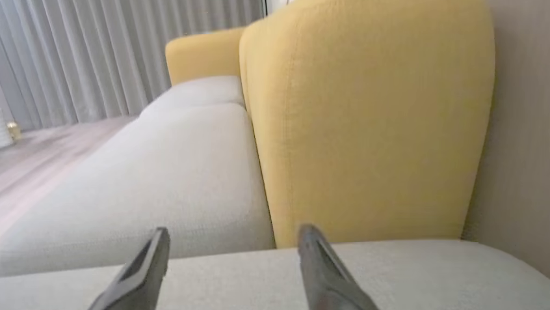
Relative to the camera, the surface at column 30, row 183 sits at a depth of 71.4 in.
The distance from the camera to the surface at column 487, row 148 comes out to 20.3 in.
As far as I can tell, the surface at column 524, row 128 is 18.1 in from the camera.
